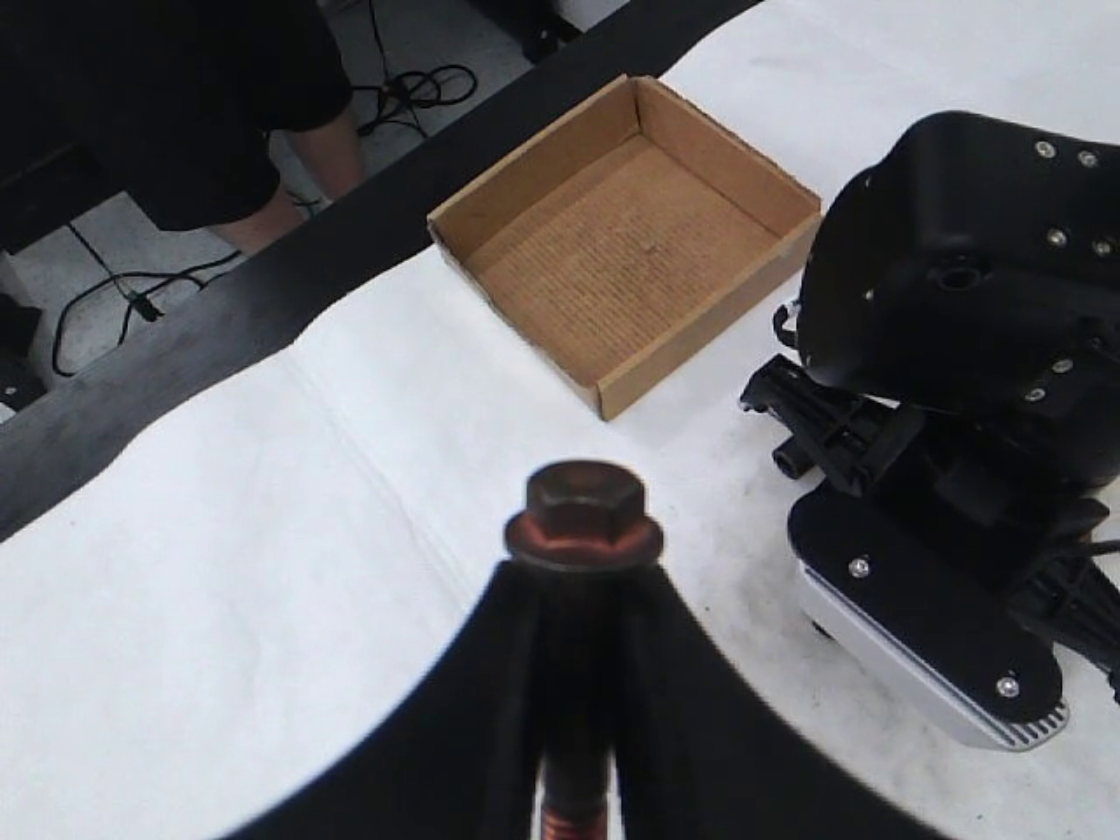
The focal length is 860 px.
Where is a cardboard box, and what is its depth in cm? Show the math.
Location: (625, 228)
Opposite edges: (511, 325), (741, 138)
Apparent span = sqrt((741 - 511)^2 + (325 - 138)^2) = 296 px
Real span ≈ 16.3 cm
Distance = focal length * real span / apparent span = 860 * 16.3 / 296 = 47.4 cm
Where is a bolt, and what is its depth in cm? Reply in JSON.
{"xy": [581, 525], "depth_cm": 10.4}
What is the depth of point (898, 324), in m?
0.207
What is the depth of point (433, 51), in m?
1.682
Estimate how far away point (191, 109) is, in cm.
89.2
